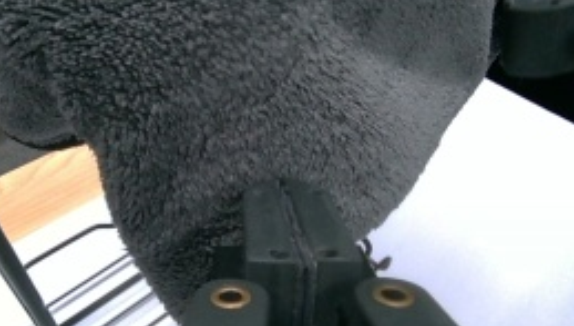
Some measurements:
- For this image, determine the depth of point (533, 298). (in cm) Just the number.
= 37.5
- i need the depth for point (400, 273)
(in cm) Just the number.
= 37.5
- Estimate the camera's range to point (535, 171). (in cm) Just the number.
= 47.9
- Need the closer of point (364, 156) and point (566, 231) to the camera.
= point (364, 156)
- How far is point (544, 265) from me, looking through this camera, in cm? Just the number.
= 40.0
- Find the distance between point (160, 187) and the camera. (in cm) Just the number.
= 9.9
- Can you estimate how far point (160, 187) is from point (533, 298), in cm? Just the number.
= 35.9
